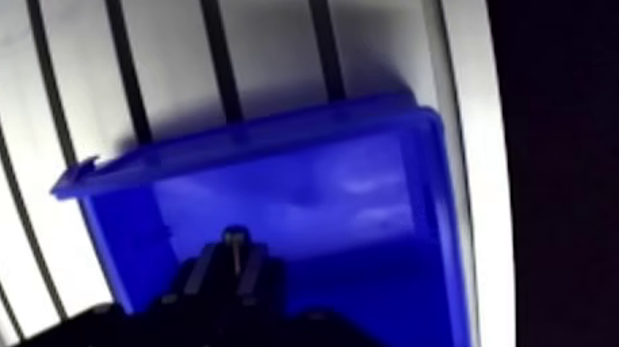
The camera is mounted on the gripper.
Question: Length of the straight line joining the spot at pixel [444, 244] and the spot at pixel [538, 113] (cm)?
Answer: 106.8cm.

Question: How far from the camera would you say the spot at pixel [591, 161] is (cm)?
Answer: 112.7cm.

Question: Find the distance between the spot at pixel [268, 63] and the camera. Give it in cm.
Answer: 23.7cm.

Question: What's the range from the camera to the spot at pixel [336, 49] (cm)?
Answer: 23.6cm.

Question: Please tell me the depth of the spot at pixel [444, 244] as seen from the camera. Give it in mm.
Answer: 173mm.

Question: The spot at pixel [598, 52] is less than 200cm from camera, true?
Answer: Yes.

